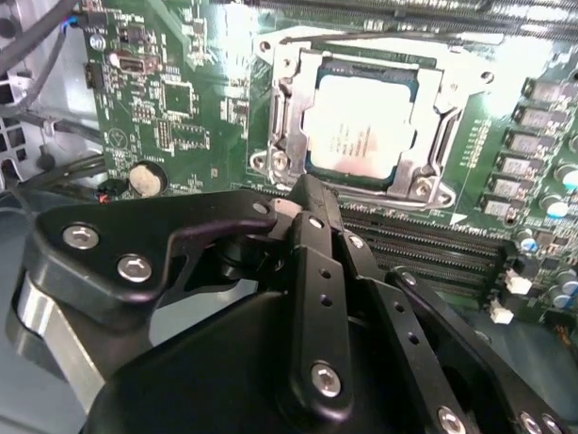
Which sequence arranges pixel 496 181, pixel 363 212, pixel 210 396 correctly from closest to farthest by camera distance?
pixel 210 396 → pixel 496 181 → pixel 363 212

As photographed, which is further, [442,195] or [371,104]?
[442,195]

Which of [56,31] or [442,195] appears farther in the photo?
[56,31]

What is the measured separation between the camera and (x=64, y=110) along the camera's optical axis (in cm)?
23.0

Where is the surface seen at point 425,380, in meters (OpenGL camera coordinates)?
(0.028, -0.033, -0.075)

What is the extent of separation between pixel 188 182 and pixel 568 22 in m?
0.185

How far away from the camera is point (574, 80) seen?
0.145 metres

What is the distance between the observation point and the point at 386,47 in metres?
0.154

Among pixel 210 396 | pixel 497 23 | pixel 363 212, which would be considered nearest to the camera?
pixel 210 396

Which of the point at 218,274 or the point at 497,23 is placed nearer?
the point at 218,274

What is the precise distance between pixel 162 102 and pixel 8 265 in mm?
129

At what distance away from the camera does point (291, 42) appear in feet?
0.530

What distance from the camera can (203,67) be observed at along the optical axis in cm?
18.0

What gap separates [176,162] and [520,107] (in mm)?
170

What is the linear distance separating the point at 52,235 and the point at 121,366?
0.028m

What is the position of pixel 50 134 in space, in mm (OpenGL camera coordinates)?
(-153, 53, -236)

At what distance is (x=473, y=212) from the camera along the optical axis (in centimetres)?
18.1

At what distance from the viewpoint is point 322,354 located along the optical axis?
69 millimetres

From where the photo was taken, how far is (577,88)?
0.477 ft

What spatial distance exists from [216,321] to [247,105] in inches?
5.18

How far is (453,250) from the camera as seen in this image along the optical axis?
0.627 ft

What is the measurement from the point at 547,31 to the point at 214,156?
15.6 centimetres

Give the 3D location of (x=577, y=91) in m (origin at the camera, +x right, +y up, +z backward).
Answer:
(0.114, 0.049, -0.146)
